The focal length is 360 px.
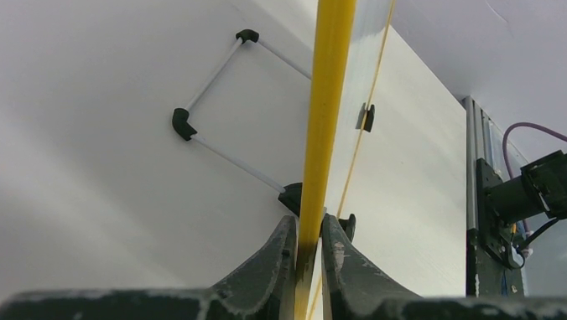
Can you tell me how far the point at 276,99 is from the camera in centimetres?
36.4

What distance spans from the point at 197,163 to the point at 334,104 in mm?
208

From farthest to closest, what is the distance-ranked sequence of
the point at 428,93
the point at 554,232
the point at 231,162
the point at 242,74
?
the point at 554,232 → the point at 428,93 → the point at 242,74 → the point at 231,162

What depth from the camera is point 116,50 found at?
0.28 meters

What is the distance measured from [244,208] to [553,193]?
43.2 centimetres

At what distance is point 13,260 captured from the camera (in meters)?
0.18

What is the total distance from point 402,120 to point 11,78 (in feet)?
1.42

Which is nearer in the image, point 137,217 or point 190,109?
point 137,217

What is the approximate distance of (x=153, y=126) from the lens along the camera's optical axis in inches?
10.51

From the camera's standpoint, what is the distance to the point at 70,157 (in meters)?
0.22

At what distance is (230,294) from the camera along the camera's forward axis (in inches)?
2.86

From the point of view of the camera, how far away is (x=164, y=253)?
22.7cm

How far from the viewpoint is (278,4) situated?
45.2cm

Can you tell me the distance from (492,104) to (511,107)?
0.126 ft

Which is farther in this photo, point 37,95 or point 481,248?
point 481,248

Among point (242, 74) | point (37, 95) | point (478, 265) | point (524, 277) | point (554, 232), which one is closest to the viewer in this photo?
point (37, 95)

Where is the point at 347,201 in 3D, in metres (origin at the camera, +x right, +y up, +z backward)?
(0.064, -0.041, -0.352)

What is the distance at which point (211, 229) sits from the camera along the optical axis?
9.97 inches

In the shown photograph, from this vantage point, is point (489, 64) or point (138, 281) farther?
point (489, 64)

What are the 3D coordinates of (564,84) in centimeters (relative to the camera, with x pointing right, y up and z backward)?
(56.1, 15.3, -68.1)

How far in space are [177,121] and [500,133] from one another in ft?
2.44

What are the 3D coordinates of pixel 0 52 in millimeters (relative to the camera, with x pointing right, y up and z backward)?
(-167, 64, -231)

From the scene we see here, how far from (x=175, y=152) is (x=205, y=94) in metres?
0.07
